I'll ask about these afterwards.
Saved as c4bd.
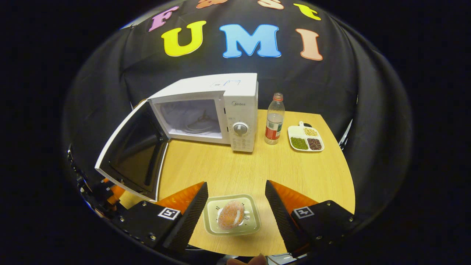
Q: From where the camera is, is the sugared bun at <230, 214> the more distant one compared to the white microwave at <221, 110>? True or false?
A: False.
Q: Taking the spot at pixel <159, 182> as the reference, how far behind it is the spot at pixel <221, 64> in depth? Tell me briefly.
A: Around 21.0 cm deeper.
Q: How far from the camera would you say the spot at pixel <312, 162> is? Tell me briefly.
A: I'd estimate 35.4 cm.
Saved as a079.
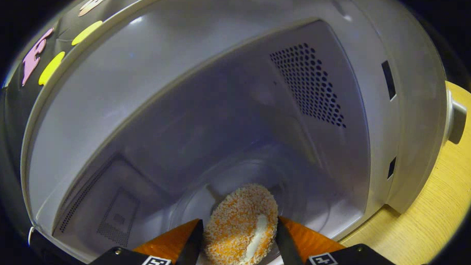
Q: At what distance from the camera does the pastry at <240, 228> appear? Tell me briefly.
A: Approximately 10.7 cm.
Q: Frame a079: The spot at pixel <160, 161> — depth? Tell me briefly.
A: 30.3 cm or so.
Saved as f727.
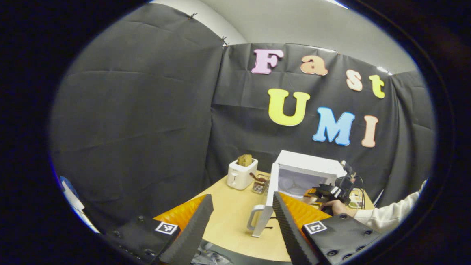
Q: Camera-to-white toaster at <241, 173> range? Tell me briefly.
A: That's 72.8 cm.
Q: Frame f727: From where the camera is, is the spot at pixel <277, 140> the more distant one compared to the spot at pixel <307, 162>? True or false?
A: True.
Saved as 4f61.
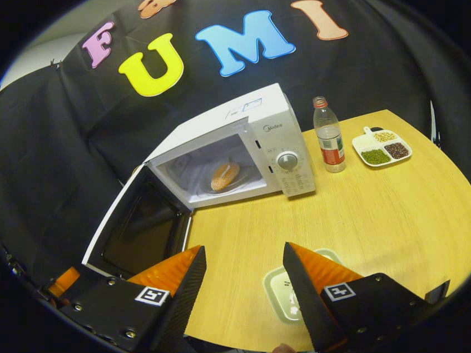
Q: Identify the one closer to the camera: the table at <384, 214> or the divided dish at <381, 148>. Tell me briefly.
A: Pretty sure it's the table.
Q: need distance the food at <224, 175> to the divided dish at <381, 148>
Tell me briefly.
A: I'd say 49.1 cm.
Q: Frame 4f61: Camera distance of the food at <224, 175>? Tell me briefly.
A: 56.3 cm, roughly.
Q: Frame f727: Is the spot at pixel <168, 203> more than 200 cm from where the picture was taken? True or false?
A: False.
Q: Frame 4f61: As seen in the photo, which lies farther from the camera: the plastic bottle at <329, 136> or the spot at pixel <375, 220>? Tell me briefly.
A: Looks like the plastic bottle at <329, 136>.
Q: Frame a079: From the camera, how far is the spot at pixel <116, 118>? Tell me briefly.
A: Looks like 24.2 cm.
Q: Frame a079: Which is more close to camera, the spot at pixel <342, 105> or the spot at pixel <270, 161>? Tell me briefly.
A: The spot at pixel <342, 105> is nearer the lens.
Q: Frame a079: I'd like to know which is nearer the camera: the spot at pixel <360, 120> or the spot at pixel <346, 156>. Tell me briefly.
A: The spot at pixel <360, 120> is closer.
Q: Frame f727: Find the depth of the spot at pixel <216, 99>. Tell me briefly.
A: It's roughly 119.4 cm from the lens.
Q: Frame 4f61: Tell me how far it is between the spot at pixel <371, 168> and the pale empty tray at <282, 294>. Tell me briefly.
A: That's roughly 40.2 cm.
